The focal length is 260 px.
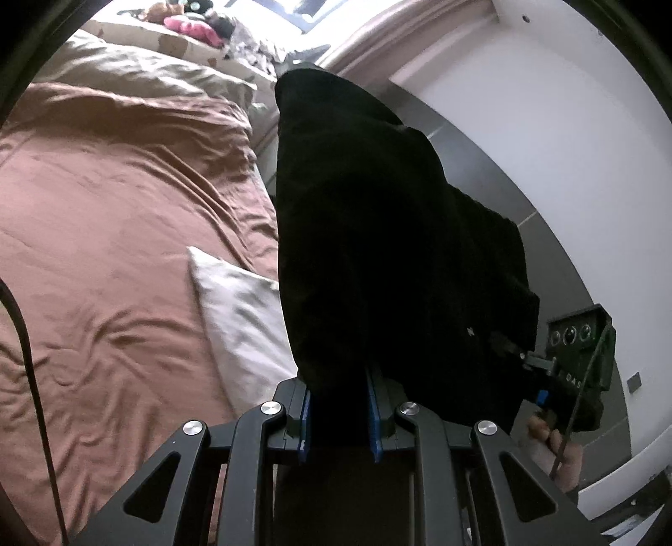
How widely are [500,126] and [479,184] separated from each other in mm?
401

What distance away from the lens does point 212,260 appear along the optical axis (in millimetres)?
402

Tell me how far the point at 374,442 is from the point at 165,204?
55.6 centimetres

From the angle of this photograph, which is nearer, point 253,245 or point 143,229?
point 143,229

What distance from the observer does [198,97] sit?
58.3 cm

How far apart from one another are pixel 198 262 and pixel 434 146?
1350mm

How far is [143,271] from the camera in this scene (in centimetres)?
32.7

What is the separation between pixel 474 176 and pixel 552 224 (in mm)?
461

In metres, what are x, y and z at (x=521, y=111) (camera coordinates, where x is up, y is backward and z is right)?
(0.978, -0.881, 1.002)

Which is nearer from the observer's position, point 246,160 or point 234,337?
point 234,337

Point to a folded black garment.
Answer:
[378, 235]

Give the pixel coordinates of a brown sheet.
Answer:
[104,219]

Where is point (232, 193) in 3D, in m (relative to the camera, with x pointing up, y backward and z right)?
(0.248, -0.593, -0.268)

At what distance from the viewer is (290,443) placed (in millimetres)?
67

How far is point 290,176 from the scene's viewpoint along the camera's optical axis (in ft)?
0.353

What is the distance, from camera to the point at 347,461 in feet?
0.306

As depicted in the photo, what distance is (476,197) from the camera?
1.079 meters

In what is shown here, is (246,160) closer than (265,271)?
No

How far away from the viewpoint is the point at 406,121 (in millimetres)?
1305
